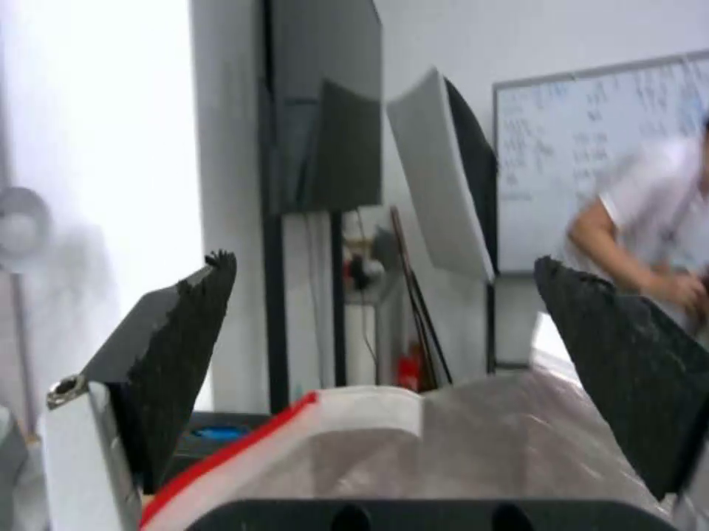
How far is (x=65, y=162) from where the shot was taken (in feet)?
2.748

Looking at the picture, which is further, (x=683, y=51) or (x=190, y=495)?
(x=683, y=51)

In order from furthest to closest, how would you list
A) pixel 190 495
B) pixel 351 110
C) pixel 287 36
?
pixel 351 110
pixel 287 36
pixel 190 495

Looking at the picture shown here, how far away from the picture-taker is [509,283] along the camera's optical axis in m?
2.731

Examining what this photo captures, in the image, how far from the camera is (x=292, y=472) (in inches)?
10.74

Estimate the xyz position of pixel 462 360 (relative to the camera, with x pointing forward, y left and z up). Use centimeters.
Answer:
(286.9, -84.8, -55.6)

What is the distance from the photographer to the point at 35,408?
94.8 cm

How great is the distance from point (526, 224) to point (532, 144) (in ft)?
1.335

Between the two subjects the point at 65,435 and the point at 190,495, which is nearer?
the point at 65,435

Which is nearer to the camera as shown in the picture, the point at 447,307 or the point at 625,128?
the point at 625,128

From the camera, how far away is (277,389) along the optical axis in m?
0.924

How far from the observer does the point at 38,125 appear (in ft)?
2.771

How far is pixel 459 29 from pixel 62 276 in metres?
2.584

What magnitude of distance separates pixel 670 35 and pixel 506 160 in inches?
43.23

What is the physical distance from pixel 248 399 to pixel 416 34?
2.433 m

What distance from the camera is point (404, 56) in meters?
2.702

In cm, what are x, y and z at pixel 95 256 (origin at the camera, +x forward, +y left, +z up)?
(84.3, 61.4, 2.0)

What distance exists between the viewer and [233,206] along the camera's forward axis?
861 mm

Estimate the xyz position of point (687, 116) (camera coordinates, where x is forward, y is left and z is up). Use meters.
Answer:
(2.203, -2.042, 0.697)

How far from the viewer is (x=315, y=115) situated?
913 millimetres

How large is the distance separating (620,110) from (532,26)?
69.7cm

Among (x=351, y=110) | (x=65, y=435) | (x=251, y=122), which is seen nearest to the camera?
(x=65, y=435)

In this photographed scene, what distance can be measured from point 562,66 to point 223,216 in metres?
2.489
